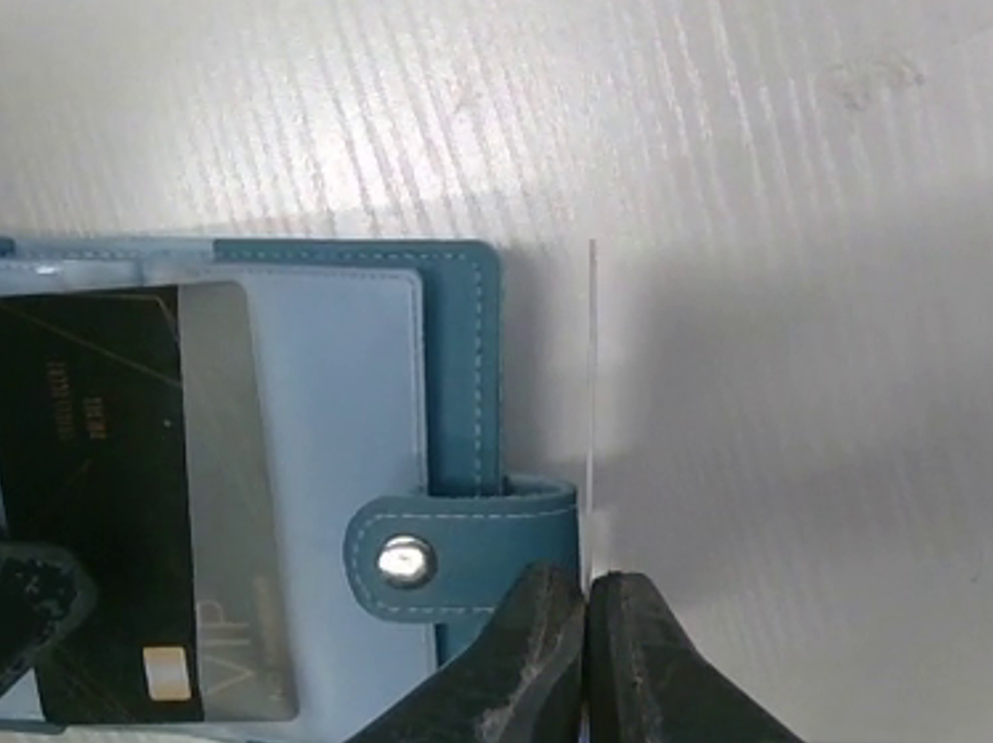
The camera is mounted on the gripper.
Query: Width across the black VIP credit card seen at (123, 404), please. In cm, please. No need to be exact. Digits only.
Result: 5
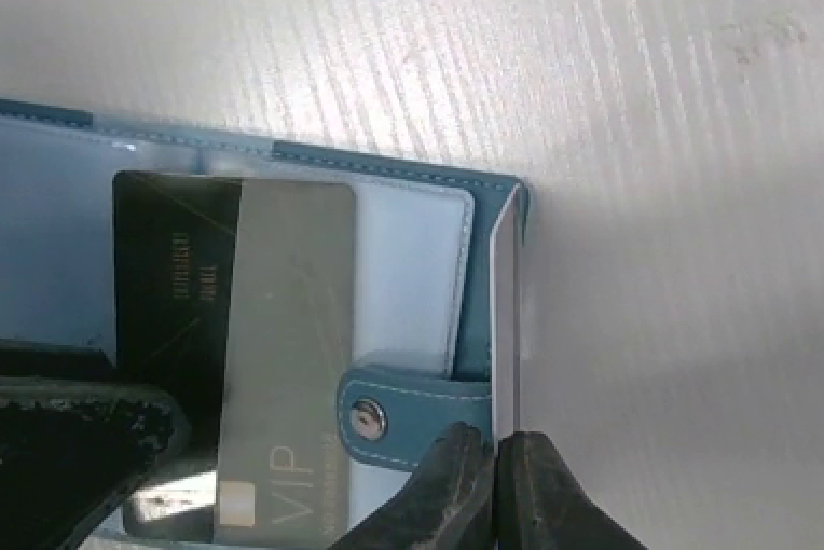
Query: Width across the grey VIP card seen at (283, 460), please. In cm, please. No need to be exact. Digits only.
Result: 3
